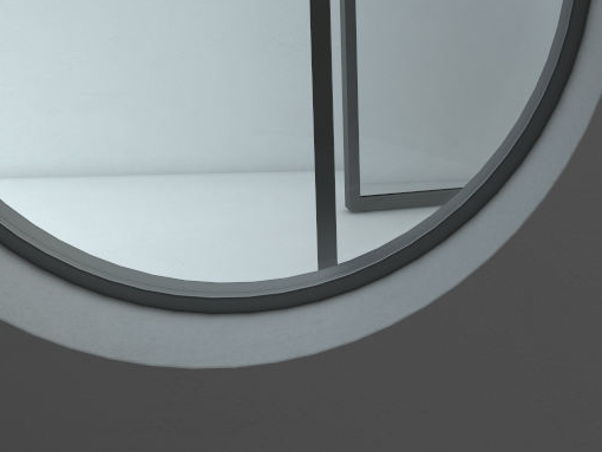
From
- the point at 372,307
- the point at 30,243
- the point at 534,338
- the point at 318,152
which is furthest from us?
the point at 318,152

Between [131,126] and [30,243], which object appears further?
[131,126]

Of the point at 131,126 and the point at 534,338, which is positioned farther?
the point at 131,126

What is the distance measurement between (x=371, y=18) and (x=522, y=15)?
22.9 feet

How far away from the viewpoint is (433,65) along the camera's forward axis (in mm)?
47973

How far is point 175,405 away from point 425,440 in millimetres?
455

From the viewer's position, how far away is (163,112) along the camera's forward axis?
2208 centimetres

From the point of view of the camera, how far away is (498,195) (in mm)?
2048

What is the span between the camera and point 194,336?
205cm

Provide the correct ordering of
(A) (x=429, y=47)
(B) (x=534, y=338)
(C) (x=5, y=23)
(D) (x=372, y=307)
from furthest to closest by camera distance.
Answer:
(A) (x=429, y=47) → (C) (x=5, y=23) → (D) (x=372, y=307) → (B) (x=534, y=338)

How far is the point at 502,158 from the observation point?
206 cm

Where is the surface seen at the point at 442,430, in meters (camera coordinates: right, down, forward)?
(0.26, 0.37, 1.92)

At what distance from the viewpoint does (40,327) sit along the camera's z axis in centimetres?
195

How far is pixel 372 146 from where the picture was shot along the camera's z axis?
48622 mm

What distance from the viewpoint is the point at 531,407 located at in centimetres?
190

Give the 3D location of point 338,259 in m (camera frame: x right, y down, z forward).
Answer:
(1.35, 1.17, 37.93)

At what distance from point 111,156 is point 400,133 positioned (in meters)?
27.9

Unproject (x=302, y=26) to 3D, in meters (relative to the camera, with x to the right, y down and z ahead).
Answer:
(0.03, -4.22, 21.91)

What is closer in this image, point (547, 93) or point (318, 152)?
point (547, 93)

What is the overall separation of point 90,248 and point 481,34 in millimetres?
30817

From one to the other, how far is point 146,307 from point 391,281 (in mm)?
498

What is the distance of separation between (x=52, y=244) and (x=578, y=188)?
1812cm

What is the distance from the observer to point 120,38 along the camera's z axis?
71.5ft
